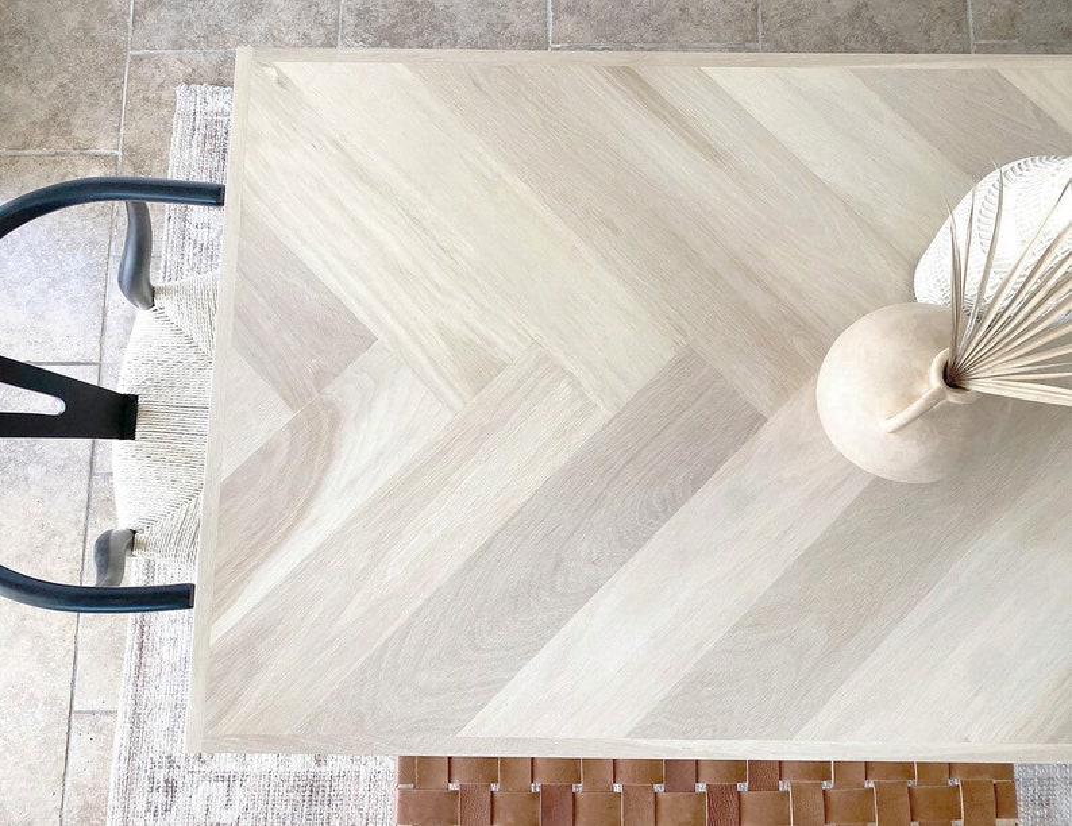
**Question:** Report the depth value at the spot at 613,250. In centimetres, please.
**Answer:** Approximately 179.6 centimetres.

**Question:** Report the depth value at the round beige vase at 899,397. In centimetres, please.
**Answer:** Approximately 158.0 centimetres.

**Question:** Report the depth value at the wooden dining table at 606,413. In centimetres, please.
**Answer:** Approximately 176.2 centimetres.

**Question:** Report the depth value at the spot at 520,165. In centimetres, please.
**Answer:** Approximately 181.1 centimetres.

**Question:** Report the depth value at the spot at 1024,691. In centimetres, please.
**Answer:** Approximately 170.6 centimetres.

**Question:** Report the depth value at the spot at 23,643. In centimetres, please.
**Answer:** Approximately 262.3 centimetres.

